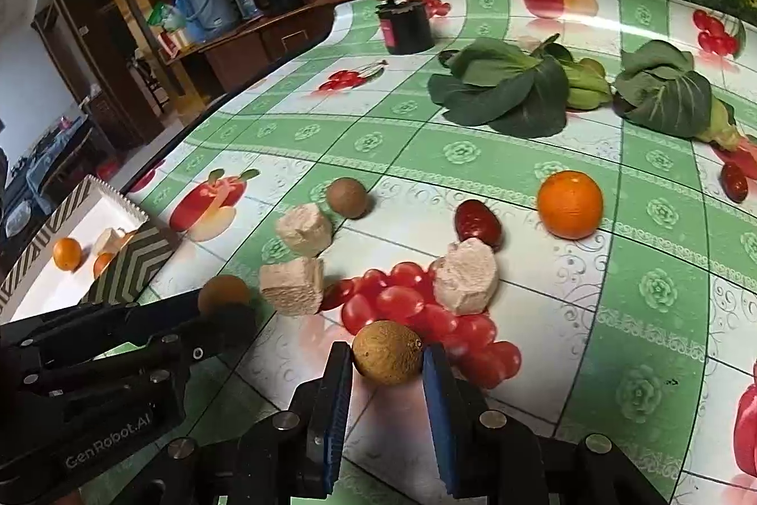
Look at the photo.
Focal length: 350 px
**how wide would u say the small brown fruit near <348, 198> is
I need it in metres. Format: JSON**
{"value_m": 0.023}

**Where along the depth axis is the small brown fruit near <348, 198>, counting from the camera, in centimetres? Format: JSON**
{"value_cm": 18.2}

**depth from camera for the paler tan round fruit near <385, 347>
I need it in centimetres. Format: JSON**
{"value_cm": 11.7}

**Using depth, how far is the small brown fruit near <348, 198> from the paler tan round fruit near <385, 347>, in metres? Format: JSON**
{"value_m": 0.093}

